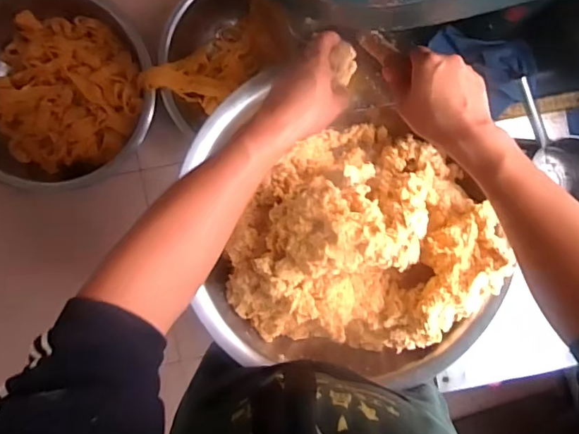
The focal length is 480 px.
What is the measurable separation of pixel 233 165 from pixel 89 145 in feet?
3.494

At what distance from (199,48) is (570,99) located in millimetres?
961

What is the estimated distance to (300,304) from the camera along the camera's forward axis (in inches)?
25.28

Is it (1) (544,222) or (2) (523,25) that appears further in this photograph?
(2) (523,25)

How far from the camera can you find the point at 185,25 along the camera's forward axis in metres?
1.324

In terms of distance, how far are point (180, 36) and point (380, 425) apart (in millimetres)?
1186

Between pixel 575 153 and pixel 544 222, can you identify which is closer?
pixel 544 222

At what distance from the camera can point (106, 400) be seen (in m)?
0.346

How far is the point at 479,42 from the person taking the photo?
87.5 cm

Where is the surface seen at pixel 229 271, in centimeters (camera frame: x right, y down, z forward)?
(-8.5, 7.9, 70.0)

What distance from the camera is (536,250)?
15.96 inches

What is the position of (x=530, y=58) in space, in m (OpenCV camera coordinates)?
(0.447, -0.295, 0.870)

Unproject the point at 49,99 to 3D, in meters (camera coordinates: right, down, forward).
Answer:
(-0.664, -0.326, 1.380)

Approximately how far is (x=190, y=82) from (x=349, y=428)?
42.25 inches

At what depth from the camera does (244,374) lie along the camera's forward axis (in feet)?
1.860

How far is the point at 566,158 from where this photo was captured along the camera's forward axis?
94.2 centimetres

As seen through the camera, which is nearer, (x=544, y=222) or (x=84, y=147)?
(x=544, y=222)

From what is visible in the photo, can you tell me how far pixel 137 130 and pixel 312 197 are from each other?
862 millimetres

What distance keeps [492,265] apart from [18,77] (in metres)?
1.343

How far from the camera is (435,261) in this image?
0.631 meters

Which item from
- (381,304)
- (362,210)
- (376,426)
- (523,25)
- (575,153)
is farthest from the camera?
(575,153)

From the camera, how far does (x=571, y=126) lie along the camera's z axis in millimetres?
970

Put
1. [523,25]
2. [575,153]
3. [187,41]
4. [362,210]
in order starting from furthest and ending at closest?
[187,41]
[575,153]
[523,25]
[362,210]
